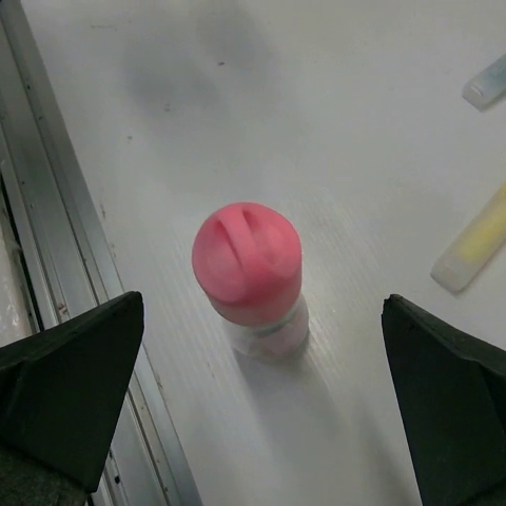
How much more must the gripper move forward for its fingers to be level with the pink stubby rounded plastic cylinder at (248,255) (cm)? roughly 0.8 cm
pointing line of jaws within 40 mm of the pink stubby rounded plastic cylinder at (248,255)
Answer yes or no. yes
